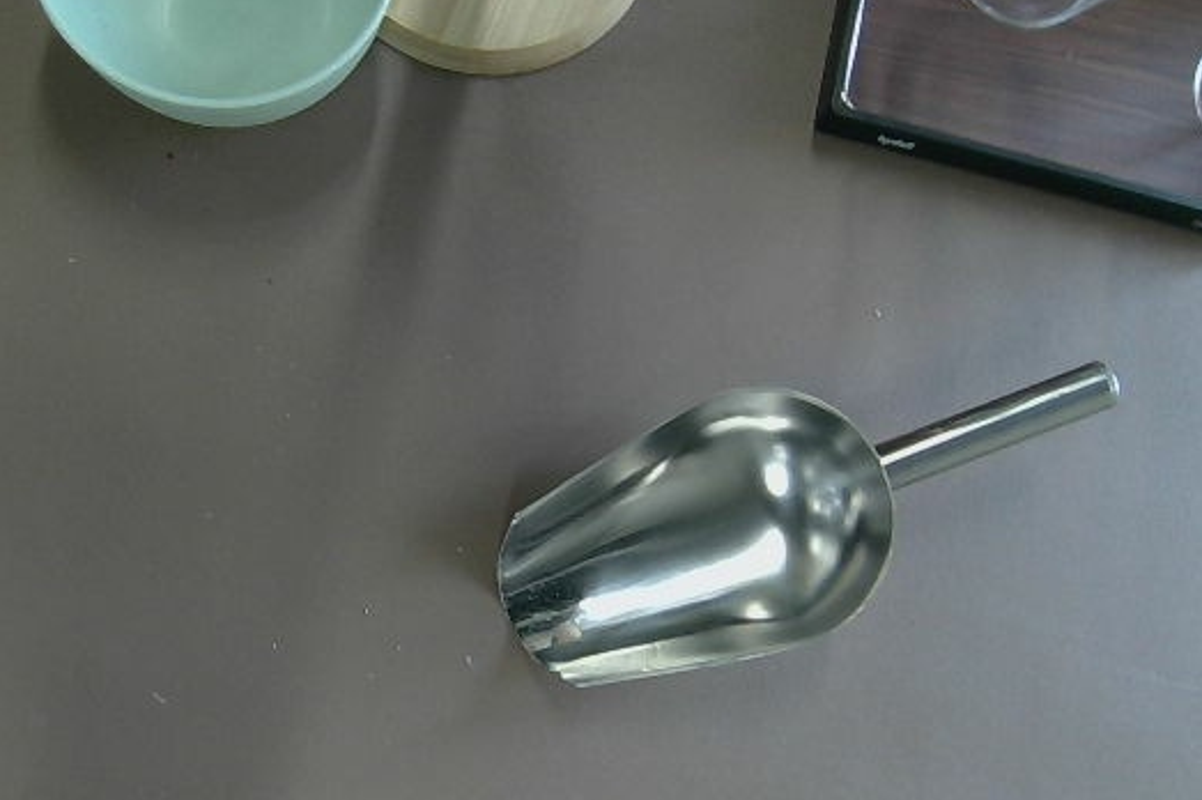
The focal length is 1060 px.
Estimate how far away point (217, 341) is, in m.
0.423
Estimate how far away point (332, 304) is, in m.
0.430
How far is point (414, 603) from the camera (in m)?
0.417
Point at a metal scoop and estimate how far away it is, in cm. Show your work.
Location: (702, 532)
Opposite edges: (507, 610), (1115, 393)
Apparent size = √((1115 − 507)² + (610 − 393)²) = 646 px
True size ≈ 24.0 cm
Distance = focal length × true size / apparent size = 1060 × 24.0 / 646 = 39.4 cm
